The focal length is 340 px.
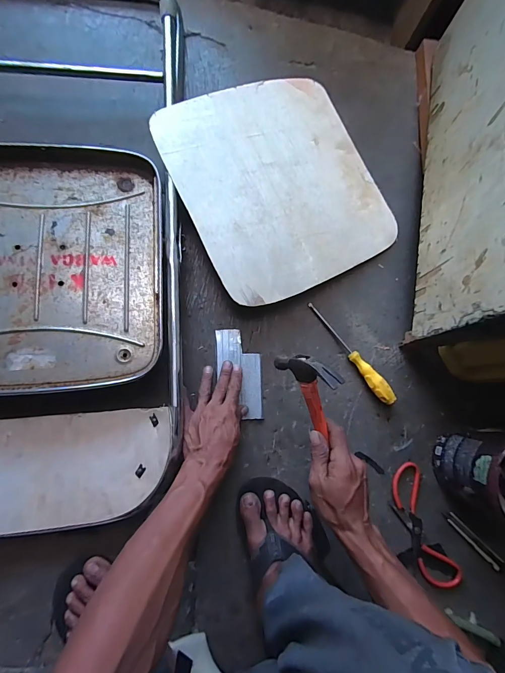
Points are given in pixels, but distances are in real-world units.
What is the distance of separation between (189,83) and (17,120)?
32.1 centimetres

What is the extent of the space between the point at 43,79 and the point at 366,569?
943mm

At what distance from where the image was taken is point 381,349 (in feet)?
1.999

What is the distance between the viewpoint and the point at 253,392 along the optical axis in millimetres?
564

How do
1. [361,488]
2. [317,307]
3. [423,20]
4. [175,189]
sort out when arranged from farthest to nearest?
[423,20] > [317,307] > [175,189] > [361,488]

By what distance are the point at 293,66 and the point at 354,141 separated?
7.88 inches

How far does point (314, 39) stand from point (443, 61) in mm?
253

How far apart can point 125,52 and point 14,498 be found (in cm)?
80.4

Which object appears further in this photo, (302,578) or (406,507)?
(406,507)

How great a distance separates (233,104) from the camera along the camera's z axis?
1.926 feet

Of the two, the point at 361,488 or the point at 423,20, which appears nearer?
the point at 361,488

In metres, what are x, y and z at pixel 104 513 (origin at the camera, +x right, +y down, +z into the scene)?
(-0.211, 0.252, 0.476)

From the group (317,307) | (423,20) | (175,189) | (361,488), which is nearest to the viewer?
(361,488)

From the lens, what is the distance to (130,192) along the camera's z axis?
0.557 metres

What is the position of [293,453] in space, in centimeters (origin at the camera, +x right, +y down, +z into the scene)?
(6.9, 19.7, 56.5)

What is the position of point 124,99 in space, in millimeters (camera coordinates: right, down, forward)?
(-244, -451, 637)

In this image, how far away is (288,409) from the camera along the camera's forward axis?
576 mm

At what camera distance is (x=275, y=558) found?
49.2cm

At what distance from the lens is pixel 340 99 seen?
25.69 inches

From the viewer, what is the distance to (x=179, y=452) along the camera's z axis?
48.2 centimetres

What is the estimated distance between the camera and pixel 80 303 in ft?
1.673

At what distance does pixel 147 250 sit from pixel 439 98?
58.7cm

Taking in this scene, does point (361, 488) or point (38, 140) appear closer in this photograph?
point (361, 488)
